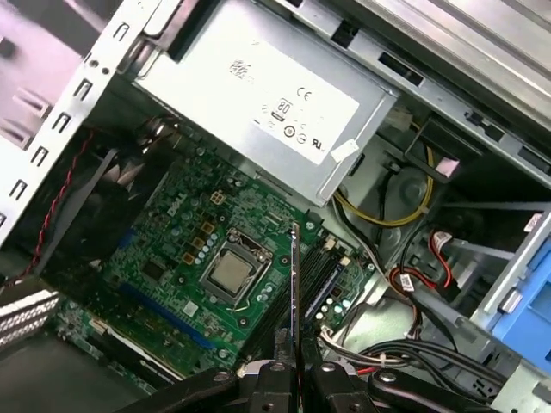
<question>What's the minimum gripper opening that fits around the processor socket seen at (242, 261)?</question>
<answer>5 cm.</answer>
